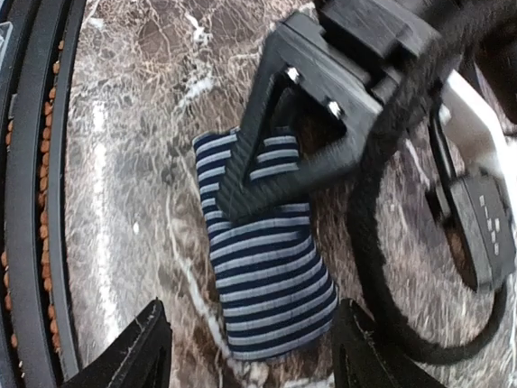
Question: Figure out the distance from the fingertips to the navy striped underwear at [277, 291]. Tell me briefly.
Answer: The fingertips are 3.0 centimetres from the navy striped underwear at [277, 291].

